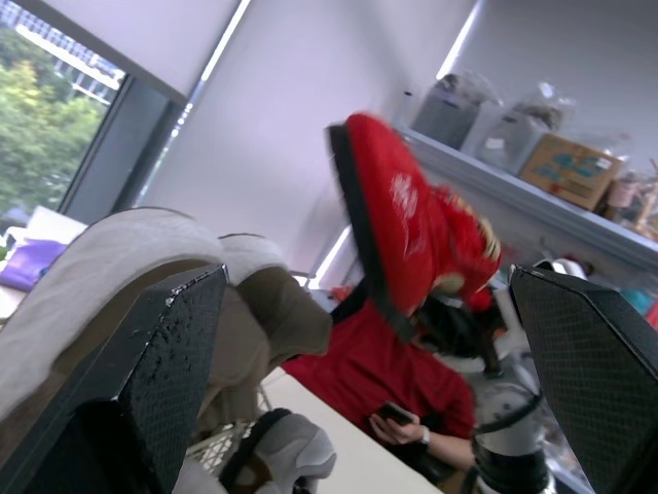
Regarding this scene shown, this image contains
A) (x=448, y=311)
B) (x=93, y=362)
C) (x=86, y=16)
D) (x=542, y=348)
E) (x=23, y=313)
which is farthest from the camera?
(x=86, y=16)

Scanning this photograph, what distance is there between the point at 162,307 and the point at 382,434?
3.458 feet

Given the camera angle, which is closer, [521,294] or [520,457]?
[521,294]

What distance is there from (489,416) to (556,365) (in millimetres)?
295

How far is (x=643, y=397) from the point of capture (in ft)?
0.20

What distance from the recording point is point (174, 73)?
1111 mm

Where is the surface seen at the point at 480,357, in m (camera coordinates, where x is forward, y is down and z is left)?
(0.304, 0.086, -0.113)

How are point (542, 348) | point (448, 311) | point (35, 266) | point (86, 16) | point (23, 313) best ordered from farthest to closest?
1. point (86, 16)
2. point (35, 266)
3. point (448, 311)
4. point (23, 313)
5. point (542, 348)

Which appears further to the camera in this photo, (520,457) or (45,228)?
(45,228)

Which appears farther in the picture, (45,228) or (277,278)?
(45,228)

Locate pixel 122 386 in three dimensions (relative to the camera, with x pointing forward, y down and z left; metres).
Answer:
(0.058, 0.021, 0.030)

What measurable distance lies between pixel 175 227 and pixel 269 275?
3.50 inches

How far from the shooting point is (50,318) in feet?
0.61

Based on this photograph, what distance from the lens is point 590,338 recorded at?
7.2 centimetres

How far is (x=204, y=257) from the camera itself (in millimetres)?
224

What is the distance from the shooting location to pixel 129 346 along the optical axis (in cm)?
6.3

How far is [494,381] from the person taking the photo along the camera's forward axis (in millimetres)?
328

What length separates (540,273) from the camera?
3.69 inches

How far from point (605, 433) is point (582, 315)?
20mm

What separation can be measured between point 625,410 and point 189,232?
0.21 metres

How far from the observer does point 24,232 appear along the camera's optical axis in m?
0.66

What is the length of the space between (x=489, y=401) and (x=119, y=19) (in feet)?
3.58

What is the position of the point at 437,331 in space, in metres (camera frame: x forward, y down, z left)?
(0.286, 0.062, -0.075)
